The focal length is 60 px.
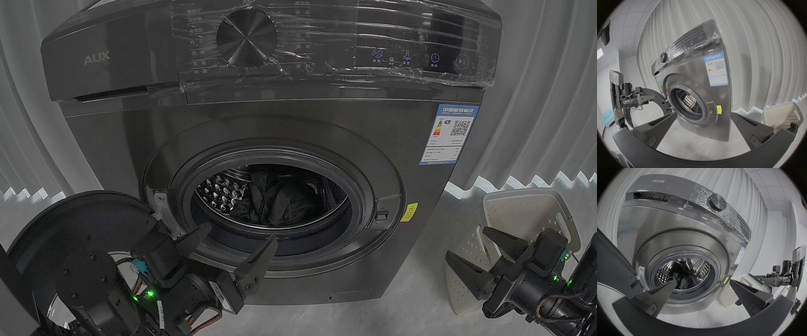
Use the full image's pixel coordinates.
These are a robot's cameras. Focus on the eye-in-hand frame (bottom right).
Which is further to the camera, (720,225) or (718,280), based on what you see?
(718,280)

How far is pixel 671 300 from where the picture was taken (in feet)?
0.77

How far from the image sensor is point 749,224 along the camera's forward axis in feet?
2.75

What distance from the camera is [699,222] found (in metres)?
0.15

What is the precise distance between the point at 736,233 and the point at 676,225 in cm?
23.1

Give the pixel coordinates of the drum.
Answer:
[684,273]

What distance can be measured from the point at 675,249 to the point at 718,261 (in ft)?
0.63

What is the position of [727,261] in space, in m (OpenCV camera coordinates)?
(0.132, 0.049, 0.270)

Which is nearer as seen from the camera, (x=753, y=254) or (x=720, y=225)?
(x=720, y=225)

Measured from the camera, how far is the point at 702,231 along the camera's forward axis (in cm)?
16.5

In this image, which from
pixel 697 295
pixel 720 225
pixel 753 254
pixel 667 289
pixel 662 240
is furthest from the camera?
pixel 753 254

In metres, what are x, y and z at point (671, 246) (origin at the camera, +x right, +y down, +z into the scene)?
(-0.092, -0.016, 0.155)

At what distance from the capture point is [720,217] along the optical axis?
15.8 cm

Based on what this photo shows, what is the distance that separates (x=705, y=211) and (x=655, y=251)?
186 millimetres

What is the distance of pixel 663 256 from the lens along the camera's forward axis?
0.501 ft

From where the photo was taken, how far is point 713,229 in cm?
17.3

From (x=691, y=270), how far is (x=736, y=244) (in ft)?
1.57

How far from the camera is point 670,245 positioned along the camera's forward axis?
0.502 ft
